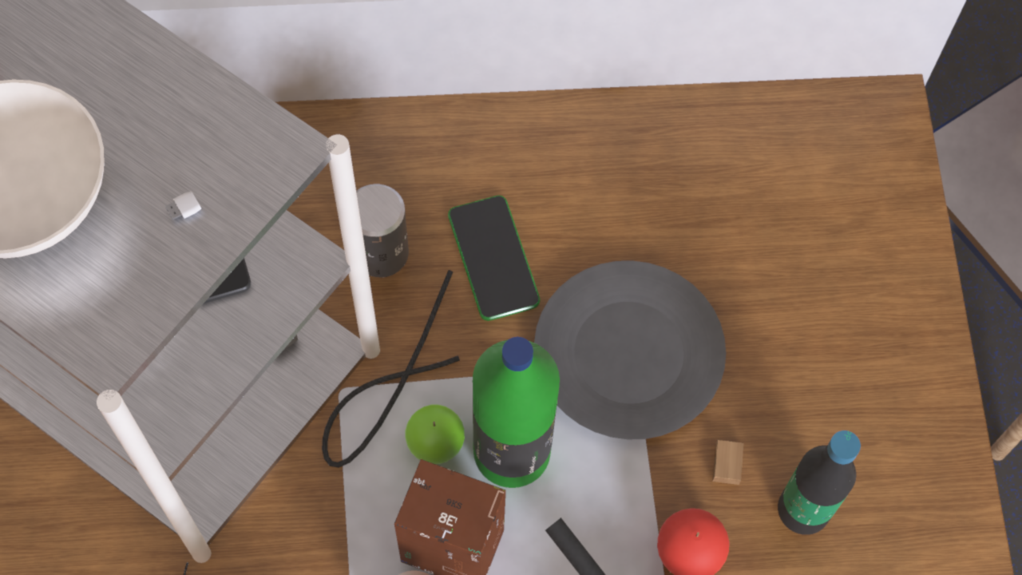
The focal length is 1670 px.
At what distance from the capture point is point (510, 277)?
1970 millimetres

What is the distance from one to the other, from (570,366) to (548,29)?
0.40 meters

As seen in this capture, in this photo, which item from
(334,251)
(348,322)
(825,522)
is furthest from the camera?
(348,322)

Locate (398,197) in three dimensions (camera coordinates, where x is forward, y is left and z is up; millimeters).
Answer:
(1883, 128, 101)

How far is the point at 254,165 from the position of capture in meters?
1.47

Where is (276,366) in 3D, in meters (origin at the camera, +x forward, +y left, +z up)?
(1.916, 0.269, -0.090)

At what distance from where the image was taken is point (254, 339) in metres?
1.67

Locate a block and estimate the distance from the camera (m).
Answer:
(728, 461), 1.875 m

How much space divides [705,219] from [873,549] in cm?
44.1

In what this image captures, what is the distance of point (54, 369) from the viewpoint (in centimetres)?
165.0

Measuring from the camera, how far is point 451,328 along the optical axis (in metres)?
1.95

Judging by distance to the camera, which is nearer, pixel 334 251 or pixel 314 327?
pixel 334 251

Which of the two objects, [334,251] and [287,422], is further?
[287,422]

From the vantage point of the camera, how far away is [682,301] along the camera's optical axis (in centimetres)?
195.7

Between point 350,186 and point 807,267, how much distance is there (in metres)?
0.68

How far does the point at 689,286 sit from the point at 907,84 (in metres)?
0.41

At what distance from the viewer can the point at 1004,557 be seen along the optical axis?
185.4cm

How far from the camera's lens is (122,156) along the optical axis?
1470 mm

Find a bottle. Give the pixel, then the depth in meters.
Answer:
(514, 411), 1.654 meters
